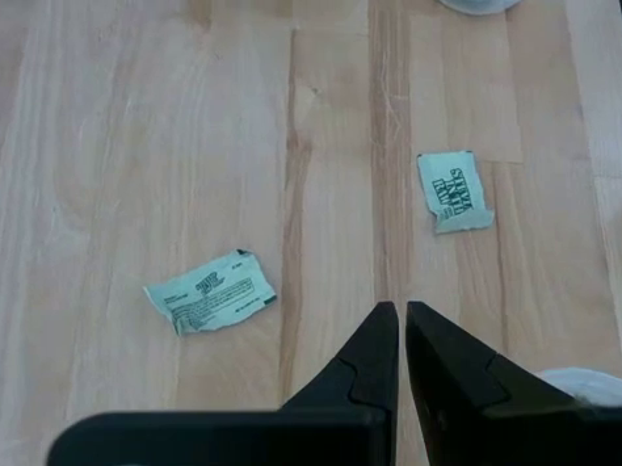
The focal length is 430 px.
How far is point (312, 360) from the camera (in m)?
0.206
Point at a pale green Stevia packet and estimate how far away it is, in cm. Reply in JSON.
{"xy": [211, 297], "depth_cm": 20.4}
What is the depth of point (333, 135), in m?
0.238
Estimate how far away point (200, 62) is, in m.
0.237
